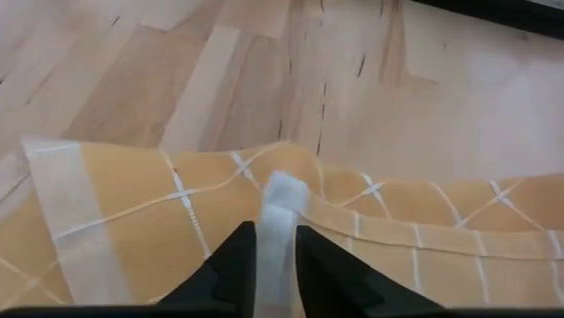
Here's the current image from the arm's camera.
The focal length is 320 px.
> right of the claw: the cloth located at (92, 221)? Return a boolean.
false
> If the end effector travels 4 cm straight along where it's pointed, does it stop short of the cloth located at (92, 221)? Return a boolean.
false
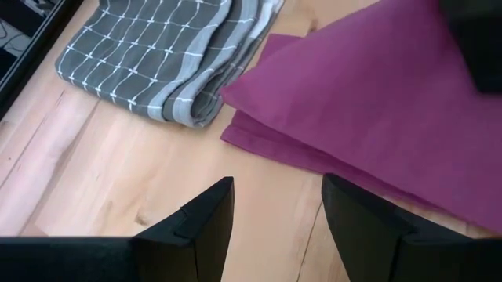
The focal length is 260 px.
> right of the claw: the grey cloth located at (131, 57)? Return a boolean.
false
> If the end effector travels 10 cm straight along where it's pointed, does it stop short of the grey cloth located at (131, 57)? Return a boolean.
true
